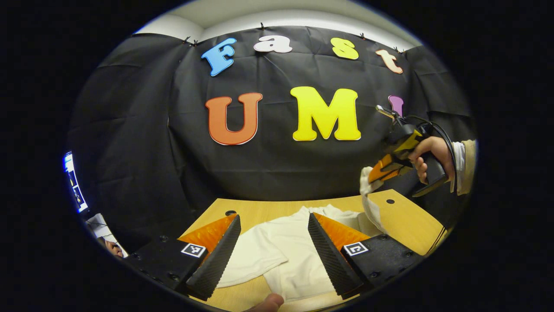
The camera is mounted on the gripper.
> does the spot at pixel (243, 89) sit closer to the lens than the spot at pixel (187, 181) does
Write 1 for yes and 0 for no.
1
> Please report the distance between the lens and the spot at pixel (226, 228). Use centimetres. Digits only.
10.9
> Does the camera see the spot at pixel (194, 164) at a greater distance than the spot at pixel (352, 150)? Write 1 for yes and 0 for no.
1
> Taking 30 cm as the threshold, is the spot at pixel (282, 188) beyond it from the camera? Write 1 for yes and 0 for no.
1
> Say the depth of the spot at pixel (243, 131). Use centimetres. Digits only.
63.6
